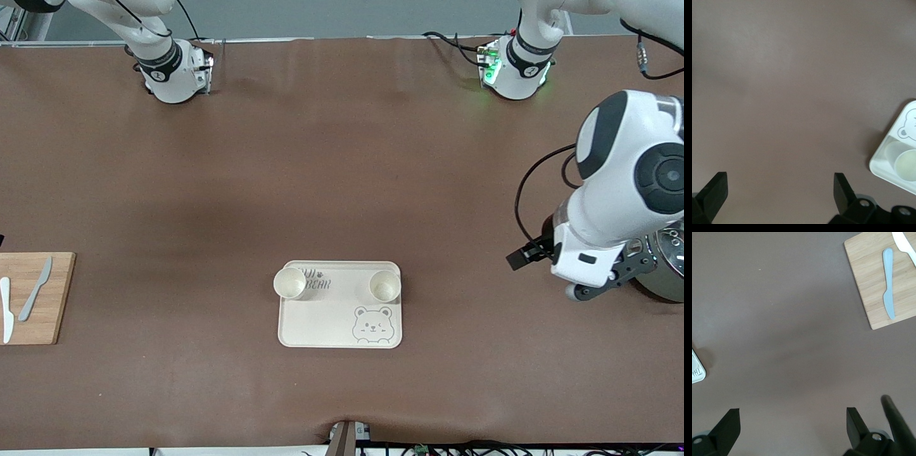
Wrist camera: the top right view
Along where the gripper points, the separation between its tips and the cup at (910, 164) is 225mm.
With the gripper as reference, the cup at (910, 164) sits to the right.
